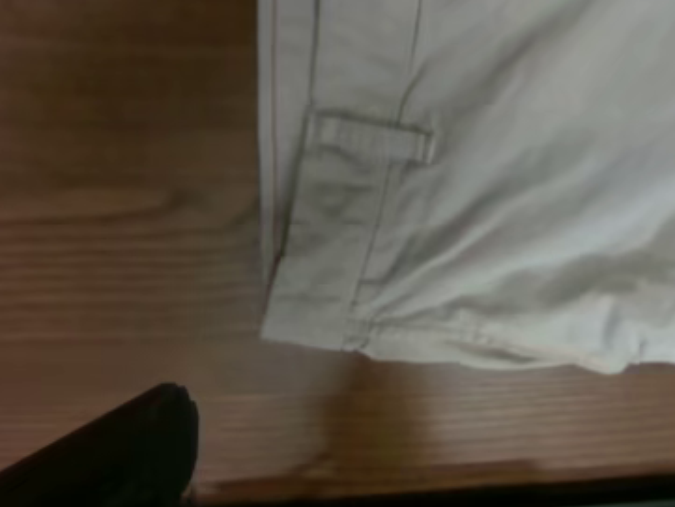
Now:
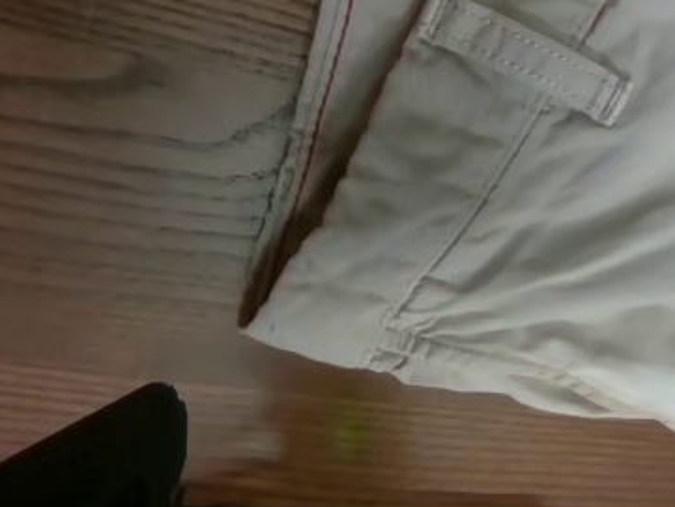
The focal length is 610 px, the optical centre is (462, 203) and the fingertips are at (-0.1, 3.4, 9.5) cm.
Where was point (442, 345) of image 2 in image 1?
[386, 324]
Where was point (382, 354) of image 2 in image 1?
[349, 337]
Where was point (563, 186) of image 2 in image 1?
[423, 205]
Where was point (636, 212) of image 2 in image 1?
[472, 210]
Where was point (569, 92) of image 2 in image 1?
[399, 151]
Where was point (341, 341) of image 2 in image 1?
[318, 329]
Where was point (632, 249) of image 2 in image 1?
[476, 233]
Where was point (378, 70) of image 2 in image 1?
[294, 164]
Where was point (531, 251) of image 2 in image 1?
[417, 249]
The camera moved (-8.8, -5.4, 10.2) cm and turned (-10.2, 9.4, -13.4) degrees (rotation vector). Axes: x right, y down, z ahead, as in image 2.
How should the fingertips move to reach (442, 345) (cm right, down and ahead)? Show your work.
In image 1: (386, 324)
Lens distortion: small
With the camera's turn undone = (386, 324) rotated by (10.2, -9.4, 13.4) degrees = (270, 184)
Shift in x = 270 - 442 = -172 px
Pixels from centre = 270 - 462 = -192 px
Depth = (focal length * move right - pixels from centre * move ahead) / shift = (610 * (-8.8) - (-192) * 10.2) / (-172) = (-5368 - (-1958.4)) / (-172) = -3409.6 / (-172) = 19.8 cm
Right of the camera = (x - centre x) * depth / focal length = (442 - 462) * 19.8 / 610 = -0.6 cm
Down from the camera = (y - centre y) * depth / focal length = (345 - 203) * 19.8 / 610 = 4.6 cm
From the fingertips = (right, down, depth) - fingertips = (-0.6, 4.6, 19.8) - (-0.1, 3.4, 9.5) = (-0.5, 1.2, 10.3) cm
Between the fingers? no
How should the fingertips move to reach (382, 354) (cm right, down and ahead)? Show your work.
In image 1: (349, 337)
Lens distortion: small
With the camera's turn undone = (349, 337) rotated by (10.2, -9.4, 13.4) degrees = (229, 188)
Shift in y = 188 - 354 = -166 px
Pixels from centre = 188 - 203 = -15 px
Depth = (focal length * move down - pixels from centre * move ahead) / shift = (610 * (-5.4) - (-15) * 10.2) / (-166) = (-3294 - (-153)) / (-166) = -3141 / (-166) = 18.9 cm
Right of the camera = (x - centre x) * depth / focal length = (382 - 462) * 18.9 / 610 = -2.5 cm
Down from the camera = (y - centre y) * depth / focal length = (354 - 203) * 18.9 / 610 = 4.7 cm
From the fingertips = (right, down, depth) - fingertips = (-2.5, 4.7, 18.9) - (-0.1, 3.4, 9.5) = (-2.4, 1.3, 9.4) cm
Between the fingers? no
